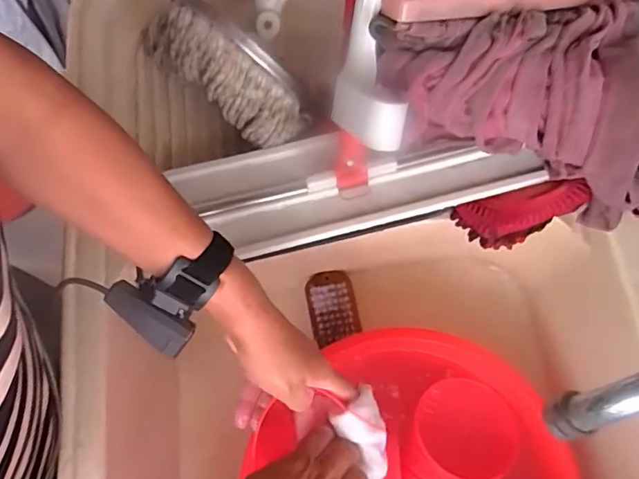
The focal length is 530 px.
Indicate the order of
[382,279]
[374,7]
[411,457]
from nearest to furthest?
1. [374,7]
2. [411,457]
3. [382,279]

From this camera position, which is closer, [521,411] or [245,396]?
[245,396]

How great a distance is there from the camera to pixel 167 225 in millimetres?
362

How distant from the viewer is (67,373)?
0.46 meters

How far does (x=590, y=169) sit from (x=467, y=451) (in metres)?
0.30

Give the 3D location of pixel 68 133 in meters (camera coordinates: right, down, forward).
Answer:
(-0.154, -0.065, 0.327)

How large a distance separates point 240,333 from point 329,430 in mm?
133

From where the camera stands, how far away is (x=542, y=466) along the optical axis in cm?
54.0

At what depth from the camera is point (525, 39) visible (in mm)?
455

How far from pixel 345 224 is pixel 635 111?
0.26 meters

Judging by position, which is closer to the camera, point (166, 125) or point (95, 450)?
point (95, 450)

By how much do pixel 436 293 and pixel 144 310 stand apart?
444 mm

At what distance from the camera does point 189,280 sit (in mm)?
372

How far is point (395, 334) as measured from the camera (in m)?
0.59

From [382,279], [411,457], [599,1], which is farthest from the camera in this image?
[382,279]

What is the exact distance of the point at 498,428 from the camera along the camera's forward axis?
561 millimetres

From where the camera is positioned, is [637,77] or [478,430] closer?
[637,77]

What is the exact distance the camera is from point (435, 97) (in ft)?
1.56

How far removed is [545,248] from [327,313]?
268mm

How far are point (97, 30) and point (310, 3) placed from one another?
0.27m

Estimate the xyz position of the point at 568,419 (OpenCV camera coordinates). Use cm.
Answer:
(13.3, 9.6, 28.6)

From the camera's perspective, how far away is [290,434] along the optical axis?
498 millimetres

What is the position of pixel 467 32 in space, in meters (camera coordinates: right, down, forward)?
(0.123, -0.171, 0.442)
